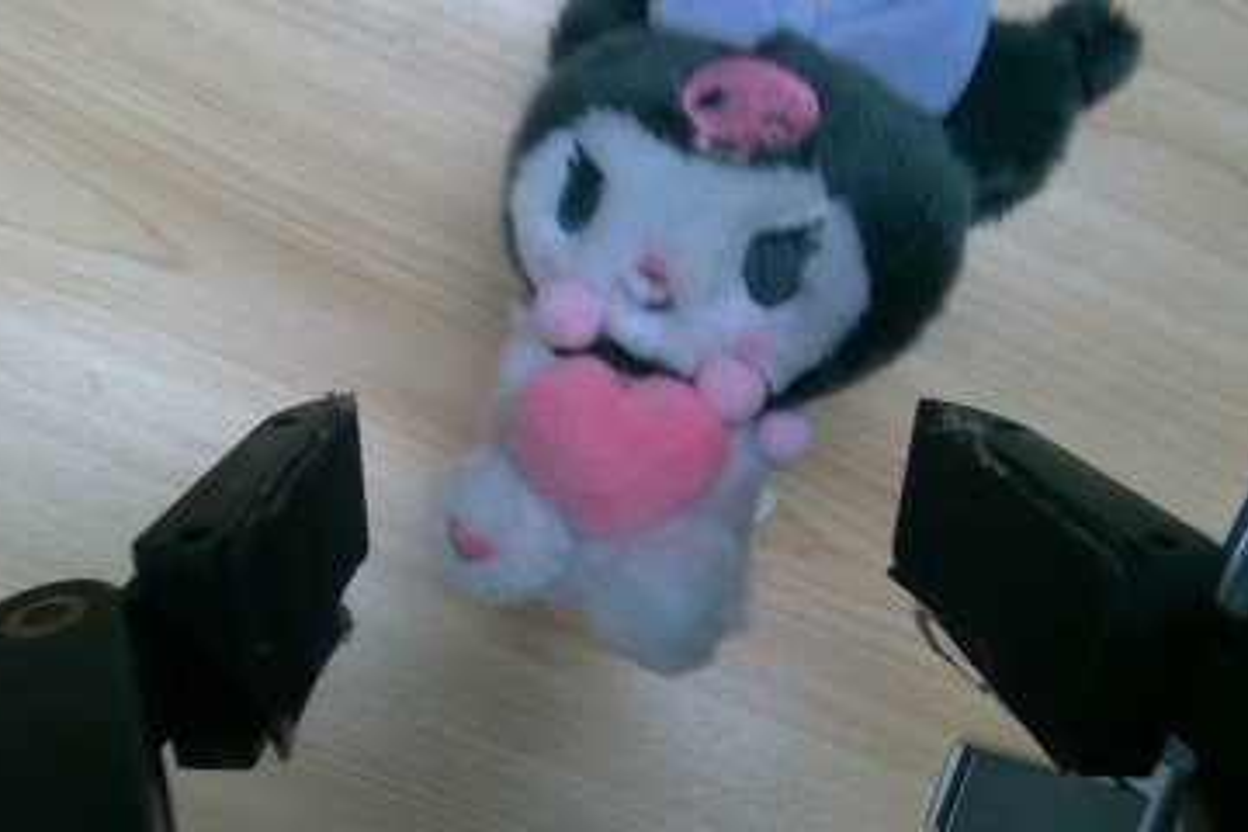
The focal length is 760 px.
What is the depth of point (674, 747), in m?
0.165
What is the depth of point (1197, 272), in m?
0.161
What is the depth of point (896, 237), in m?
0.103
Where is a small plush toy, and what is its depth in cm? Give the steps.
Location: (771, 147)
Opposite edges: (528, 115), (880, 363)
Apparent size = √((880 - 528)² + (363 - 115)²) = 431 px
Real size ≈ 6.4 cm
Depth = focal length × real size / apparent size = 760 × 6.4 / 431 = 11.3 cm
